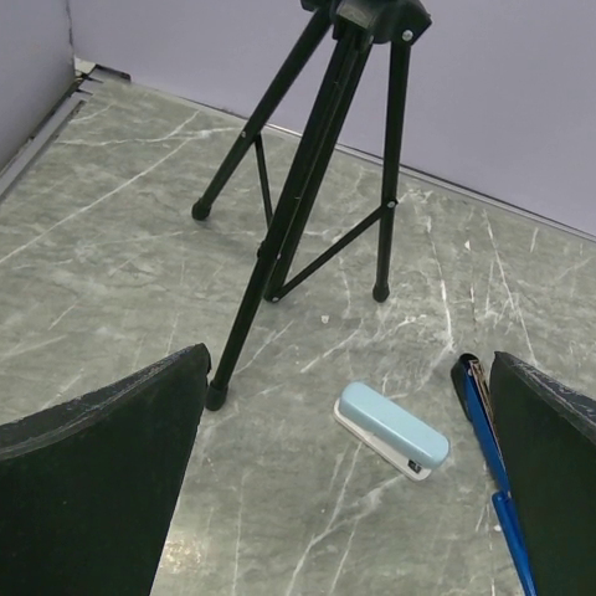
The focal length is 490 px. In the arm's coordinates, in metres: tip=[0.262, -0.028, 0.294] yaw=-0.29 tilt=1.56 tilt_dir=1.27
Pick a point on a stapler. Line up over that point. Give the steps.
Stapler: pixel (409, 443)
Where the gripper would land: (222, 547)
Error right in the image ≈ 0.133 m
Error up in the image ≈ 0.083 m
Image right, in the arm's axes = (cos(yaw), sin(yaw)) = (cos(-0.29), sin(-0.29)) = (0.958, -0.286)
Image up, in the arm's axes = (-sin(yaw), cos(yaw)) = (0.286, 0.958)
Move = error right · image right + error up · image up = 0.133 · (0.958, -0.286) + 0.083 · (0.286, 0.958) = (0.151, 0.041) m
New position = tip + move = (0.262, -0.028) + (0.151, 0.041) = (0.413, 0.013) m
Distance to move = √(0.151² + 0.041²) = 0.156 m
Lined up before the move (within 0.02 m)? 0.156 ≥ 0.02, so no
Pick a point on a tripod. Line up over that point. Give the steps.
Tripod: pixel (364, 24)
Where the gripper would land: (222, 547)
Error right in the image ≈ -0.006 m, ignoring height (the point only appears right of the landing spot because of the viewpoint)
Error up in the image ≈ 0.188 m
Image right, in the arm's axes = (cos(yaw), sin(yaw)) = (cos(-0.29), sin(-0.29)) = (0.958, -0.286)
Image up, in the arm's axes = (-sin(yaw), cos(yaw)) = (0.286, 0.958)
Move = error right · image right + error up · image up = -0.006 · (0.958, -0.286) + 0.188 · (0.286, 0.958) = (0.048, 0.182) m
New position = tip + move = (0.262, -0.028) + (0.048, 0.182) = (0.310, 0.154) m
Distance to move = √(0.048² + 0.182²) = 0.188 m
Lined up before the move (within 0.02 m)? 0.188 ≥ 0.02, so no
